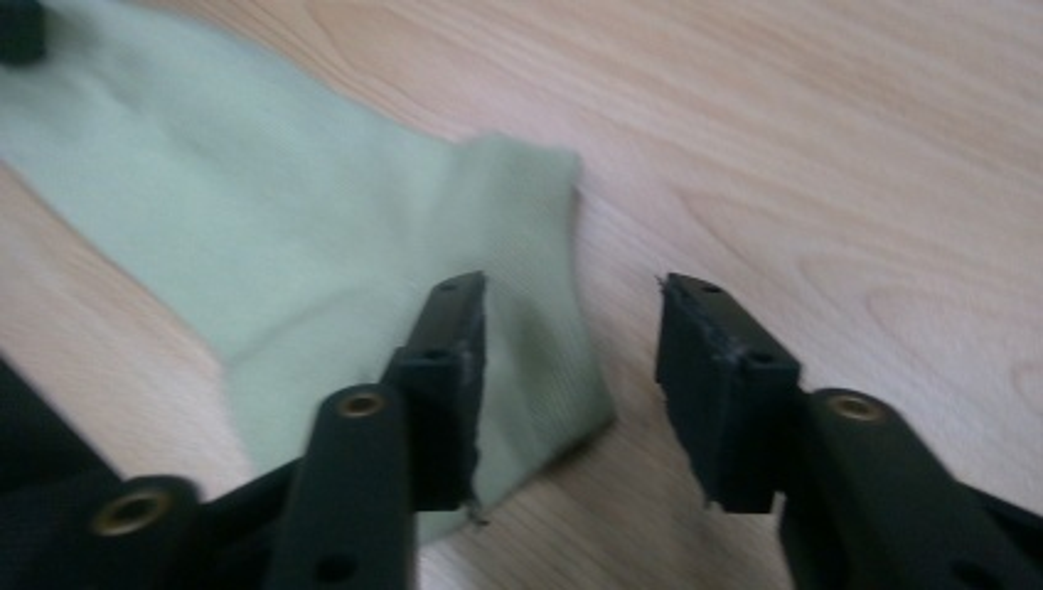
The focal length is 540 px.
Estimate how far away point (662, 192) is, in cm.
13.0
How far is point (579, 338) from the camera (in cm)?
11.6
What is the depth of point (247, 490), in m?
0.064
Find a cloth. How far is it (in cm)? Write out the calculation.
Location: (289, 215)
Opposite edges: (239, 432), (354, 105)
Span in the image = √((354 − 239)² + (432 − 105)²) = 347 px
True span ≈ 8.9 cm
Distance = focal length × true span / span in the image = 540 × 8.9 / 347 = 13.9 cm
